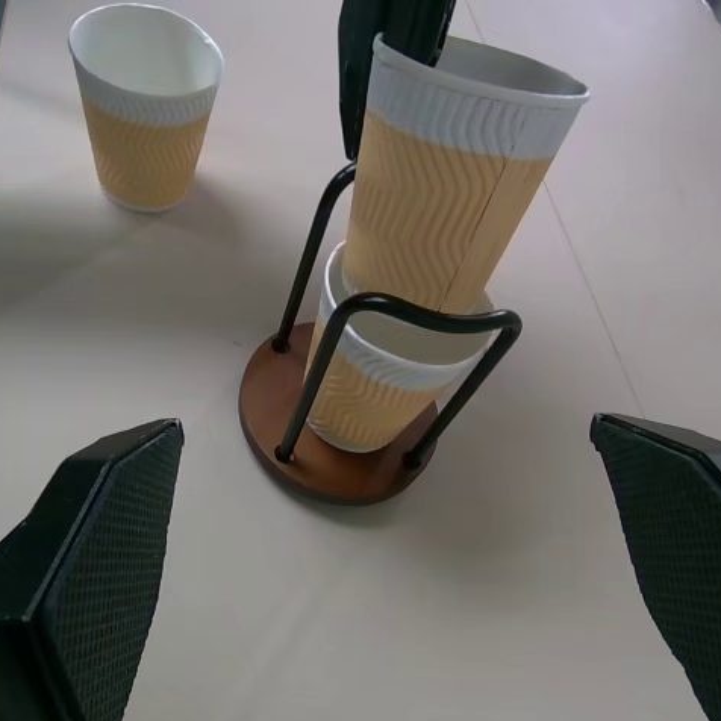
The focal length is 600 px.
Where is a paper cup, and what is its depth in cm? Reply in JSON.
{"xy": [146, 64], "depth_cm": 32.5}
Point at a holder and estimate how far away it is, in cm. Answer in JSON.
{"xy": [318, 470], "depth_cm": 27.6}
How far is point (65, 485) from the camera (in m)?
0.07
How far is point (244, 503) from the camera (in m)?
0.28
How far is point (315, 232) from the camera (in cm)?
24.8
